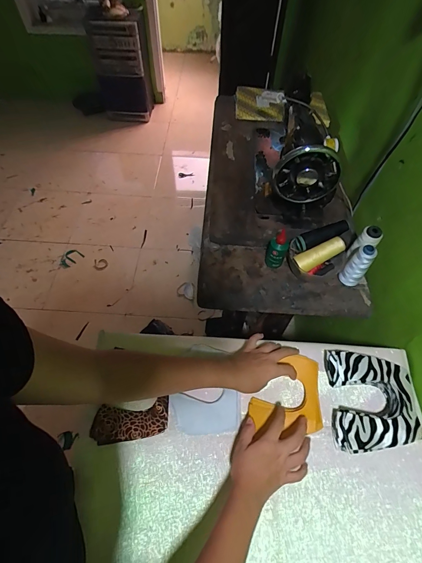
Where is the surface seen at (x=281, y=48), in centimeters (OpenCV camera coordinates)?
(52.2, -172.7, 226.7)

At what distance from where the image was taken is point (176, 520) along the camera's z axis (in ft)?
1.550

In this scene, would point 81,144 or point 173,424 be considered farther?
point 81,144

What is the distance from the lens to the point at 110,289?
1579mm

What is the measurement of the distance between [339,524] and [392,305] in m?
0.432

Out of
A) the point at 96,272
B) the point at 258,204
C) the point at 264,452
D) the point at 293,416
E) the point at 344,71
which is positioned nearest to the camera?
the point at 264,452

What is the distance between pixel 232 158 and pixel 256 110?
270 mm

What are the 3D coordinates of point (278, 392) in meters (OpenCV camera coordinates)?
(0.126, 0.207, 0.575)

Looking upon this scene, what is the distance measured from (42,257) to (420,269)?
1.730m

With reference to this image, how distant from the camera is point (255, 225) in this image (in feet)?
2.539

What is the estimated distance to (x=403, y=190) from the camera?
0.690 metres

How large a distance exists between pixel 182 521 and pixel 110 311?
1149 mm

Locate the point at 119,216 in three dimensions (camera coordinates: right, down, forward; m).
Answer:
(-0.541, -0.382, 1.814)

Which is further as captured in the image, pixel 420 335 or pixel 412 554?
pixel 420 335

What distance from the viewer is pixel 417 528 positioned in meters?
0.470

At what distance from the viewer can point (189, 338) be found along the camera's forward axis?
2.029ft

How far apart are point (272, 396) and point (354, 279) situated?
32.3cm

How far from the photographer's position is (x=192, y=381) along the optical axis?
475 millimetres

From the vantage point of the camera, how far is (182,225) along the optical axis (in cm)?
181.6

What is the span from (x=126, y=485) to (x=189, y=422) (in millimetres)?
136

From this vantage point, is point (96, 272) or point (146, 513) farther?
point (96, 272)

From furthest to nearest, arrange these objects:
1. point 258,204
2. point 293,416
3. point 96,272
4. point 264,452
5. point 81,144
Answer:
point 81,144, point 96,272, point 258,204, point 293,416, point 264,452

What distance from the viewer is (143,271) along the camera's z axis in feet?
5.355
